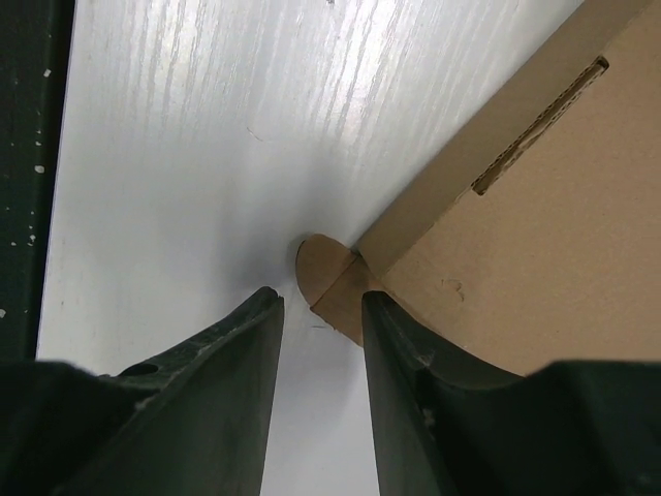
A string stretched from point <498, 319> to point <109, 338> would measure fourteen centimetres.
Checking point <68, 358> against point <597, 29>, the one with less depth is point <597, 29>.
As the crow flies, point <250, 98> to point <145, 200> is five centimetres.
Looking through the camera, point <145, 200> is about fourteen centimetres away.
